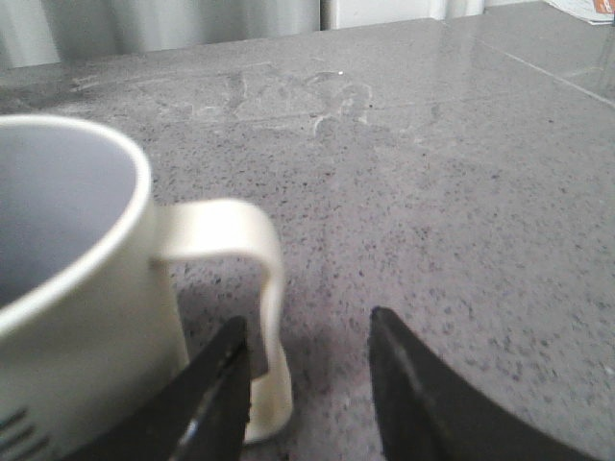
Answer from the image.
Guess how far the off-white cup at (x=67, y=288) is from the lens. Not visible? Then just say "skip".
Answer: 0.072 metres.
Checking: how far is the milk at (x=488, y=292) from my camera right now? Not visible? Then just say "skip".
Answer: skip
